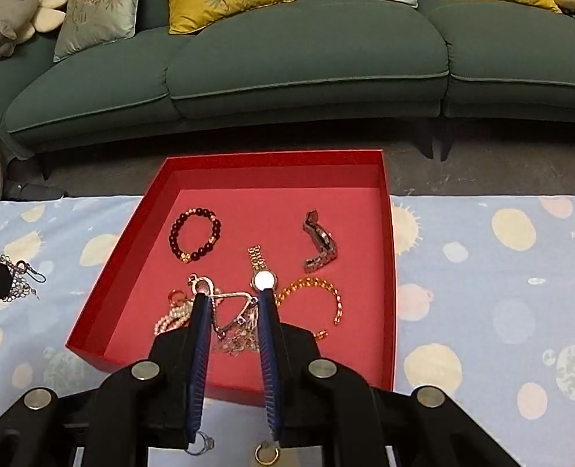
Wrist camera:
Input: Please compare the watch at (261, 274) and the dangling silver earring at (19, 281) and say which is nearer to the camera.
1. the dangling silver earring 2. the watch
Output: 1
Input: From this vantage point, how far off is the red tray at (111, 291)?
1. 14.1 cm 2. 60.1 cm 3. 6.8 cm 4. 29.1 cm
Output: 4
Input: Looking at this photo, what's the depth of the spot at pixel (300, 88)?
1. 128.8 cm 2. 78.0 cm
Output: 2
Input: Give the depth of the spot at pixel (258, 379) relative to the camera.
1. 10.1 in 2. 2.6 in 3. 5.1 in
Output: 1
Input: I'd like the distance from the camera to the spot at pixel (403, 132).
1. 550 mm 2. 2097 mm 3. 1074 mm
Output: 3
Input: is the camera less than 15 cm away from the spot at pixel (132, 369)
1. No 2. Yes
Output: 2
